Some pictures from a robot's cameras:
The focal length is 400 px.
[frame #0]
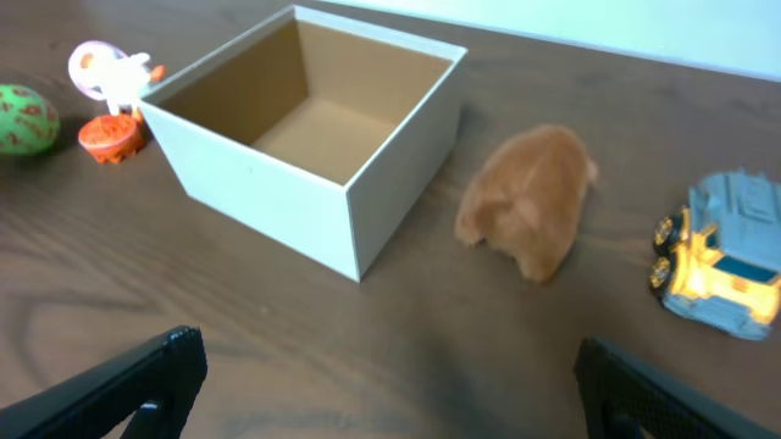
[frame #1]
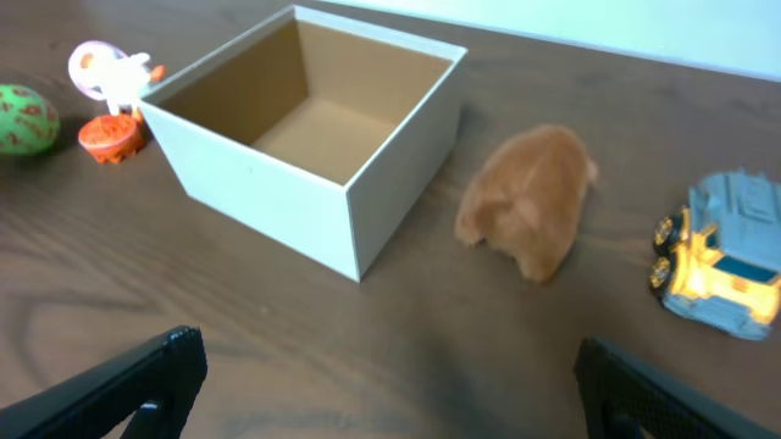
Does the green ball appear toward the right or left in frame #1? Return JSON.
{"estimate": "left"}
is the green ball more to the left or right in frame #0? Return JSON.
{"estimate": "left"}
